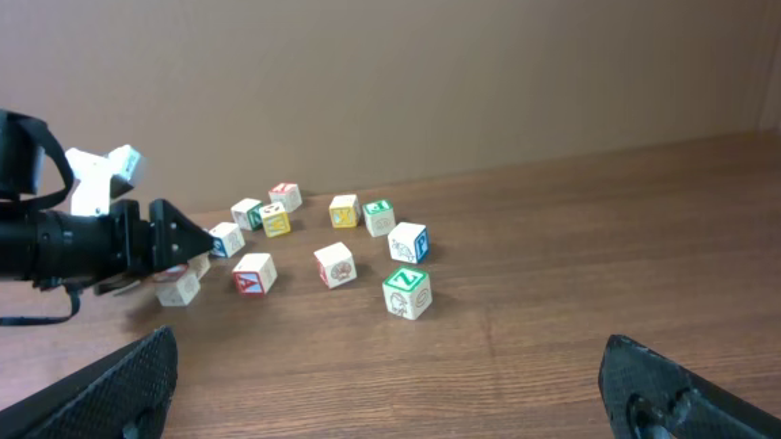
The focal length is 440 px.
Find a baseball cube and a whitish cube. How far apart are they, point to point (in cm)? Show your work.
Baseball cube: pixel (407, 283), depth ~ 37.1 cm
Whitish cube: pixel (255, 274), depth ~ 43.1 cm
Difference across the image ~ 14.6 cm
Depth difference = 43.1 - 37.1 = 6.0 cm
Straight-line distance = sqrt(difference across the image**2 + depth difference**2) = sqrt(14.6**2 + 6.0**2) = 15.8 cm
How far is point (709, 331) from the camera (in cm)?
31.6
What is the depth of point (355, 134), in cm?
60.8
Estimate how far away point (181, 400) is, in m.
0.33
